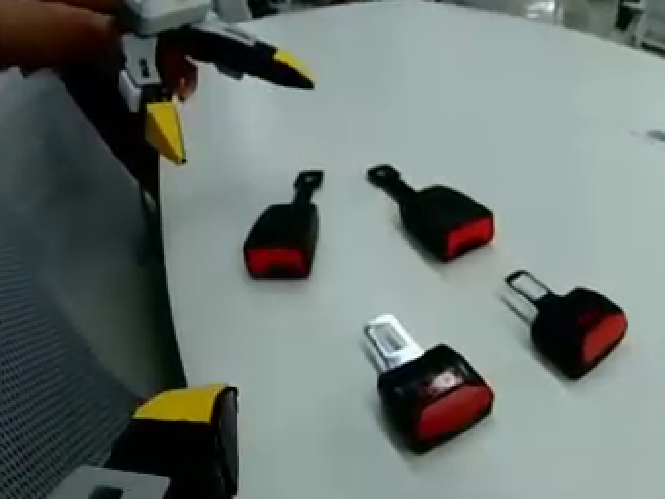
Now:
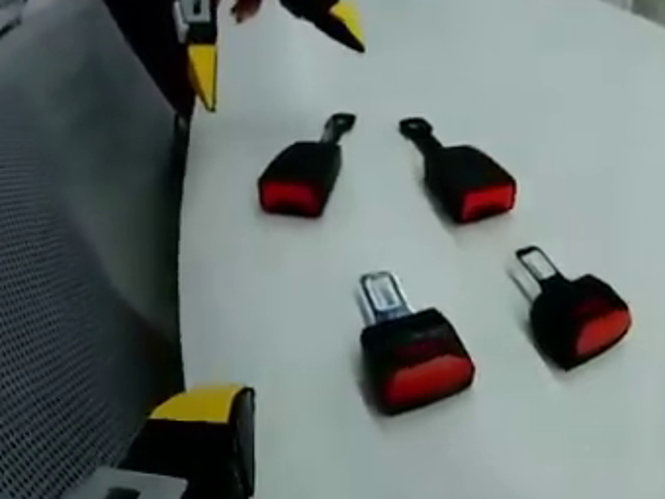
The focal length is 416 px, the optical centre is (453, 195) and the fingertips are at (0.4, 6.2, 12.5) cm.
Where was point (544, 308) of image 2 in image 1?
[543, 326]
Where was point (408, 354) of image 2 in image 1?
[428, 392]
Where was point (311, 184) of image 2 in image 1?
[296, 245]
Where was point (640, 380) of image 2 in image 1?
[647, 377]
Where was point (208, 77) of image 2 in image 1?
[173, 131]
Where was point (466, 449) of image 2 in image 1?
[493, 472]
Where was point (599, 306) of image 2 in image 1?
[595, 314]
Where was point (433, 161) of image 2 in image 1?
[407, 205]
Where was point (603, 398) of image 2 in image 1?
[614, 400]
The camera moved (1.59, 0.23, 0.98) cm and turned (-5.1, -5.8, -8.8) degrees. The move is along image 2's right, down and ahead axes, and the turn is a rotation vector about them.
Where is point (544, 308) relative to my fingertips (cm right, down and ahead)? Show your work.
Match in image 1: (543, 326)
Lens distortion: small
Without the rotation = (543, 326) rotated by (5.1, 5.8, 8.8) degrees = (567, 304)
Disparity in x = 567 − 544 = 23 px
Pixels from centre = 567 − 453 = 114 px
Depth = (focal length × move right − pixels from centre × move ahead) ÷ disparity = (416 × 1.59 − 114 × 0.98) ÷ 23 = (661.44 − 111.72) ÷ 23 = 549.72 ÷ 23 = 23.9 cm
Right of the camera ≈ 5.5 cm
Down from the camera ≈ 6.7 cm
Offset = (right, down, depth) − fingertips = (5.5, 6.7, 23.9) − (0.4, 6.2, 12.5) = (5.1, 0.5, 11.4) cm
If I closed now, would that point be between the fingertips? no
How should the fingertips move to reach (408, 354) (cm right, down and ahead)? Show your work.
Match in image 1: (428, 392)
Lens distortion: noticeable, but triangulation still works here
Without the rotation = (428, 392) rotated by (5.1, 5.8, 8.8) degrees = (444, 345)
Disparity in x = 444 − 408 = 36 px
Pixels from centre = 444 − 453 = -9 px
Depth = (focal length × move right − pixels from centre × move ahead) ÷ disparity = (416 × 1.59 − (-9) × 0.98) ÷ 36 = (661.44 − (-8.82)) ÷ 36 = 670.26 ÷ 36 = 18.6 cm
Right of the camera ≈ -2.1 cm
Down from the camera ≈ 7.5 cm
Offset = (right, down, depth) − fingertips = (-2.1, 7.5, 18.6) − (0.4, 6.2, 12.5) = (-2.5, 1.3, 6.1) cm
If I closed now, would that point be between the fingertips? no
